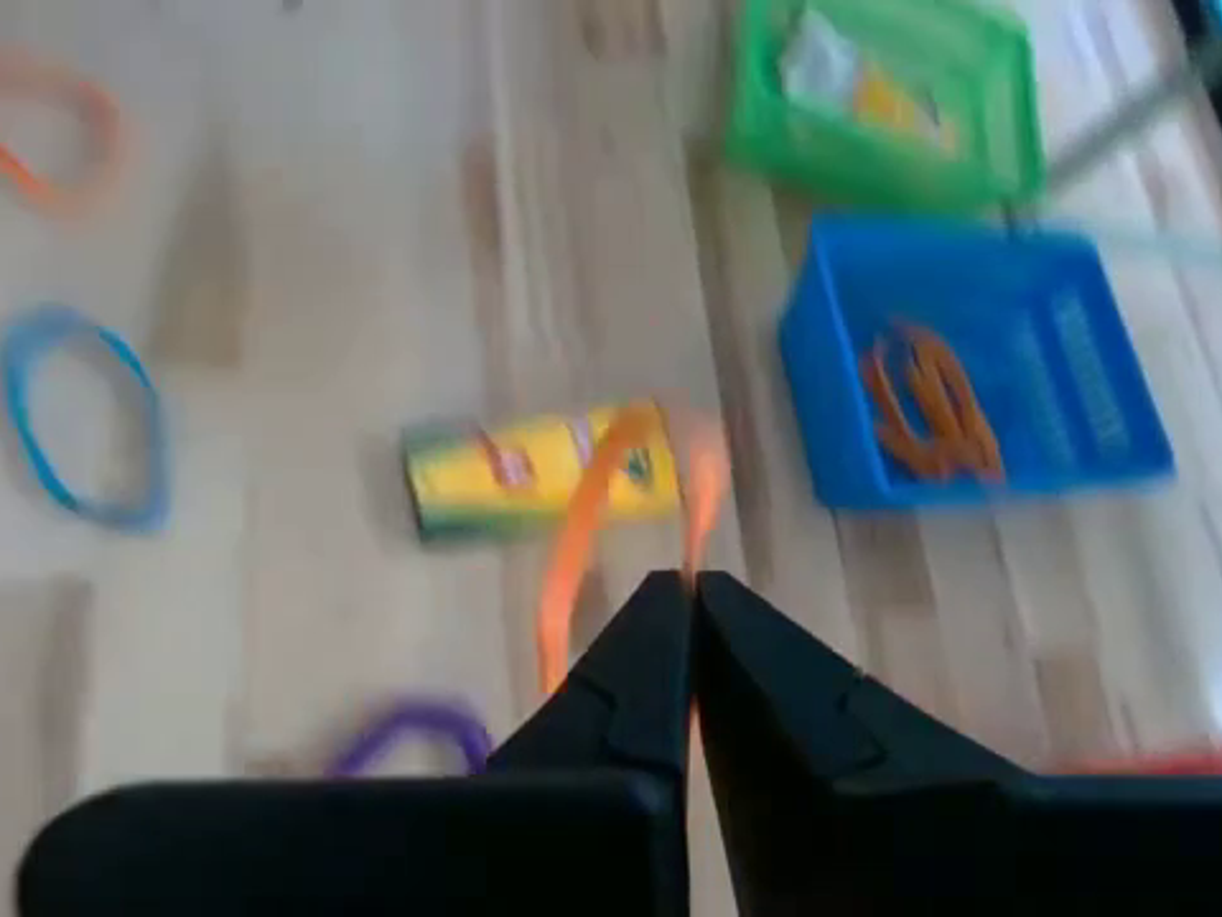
Prompt: If this photo were cropped to just its right half, would most of the green basket at (950, 47) survive the crop?
Response: Yes.

Prompt: Say the blue basket at (1006, 291) is blown leftward. Does it drift toward the middle or the edge of the image?
Response: The middle.

Prompt: Which way should the blue basket at (1006, 291) slide to get farther from the centre of the photo, left or right?
Response: Right.

